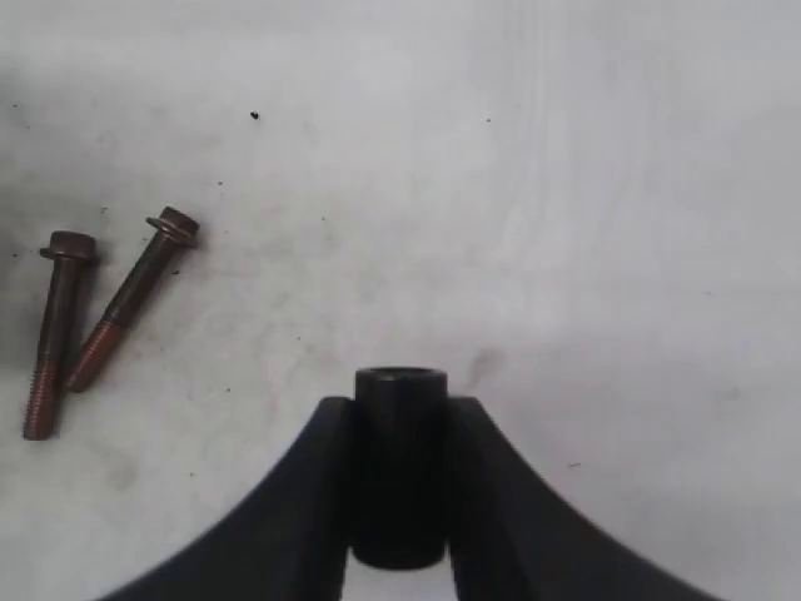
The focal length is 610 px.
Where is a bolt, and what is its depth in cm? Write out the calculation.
Position in the image: (177, 232)
Endpoints: (79, 355), (183, 214)
Apparent size = sqrt((183 - 79)^2 + (355 - 214)^2) = 175 px
True size: about 6.3 cm
Depth = focal length * true size / apparent size = 610 * 6.3 / 175 = 22.0 cm
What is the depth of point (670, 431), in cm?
23.8
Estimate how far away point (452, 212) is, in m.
0.255
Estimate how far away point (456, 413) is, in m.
0.108
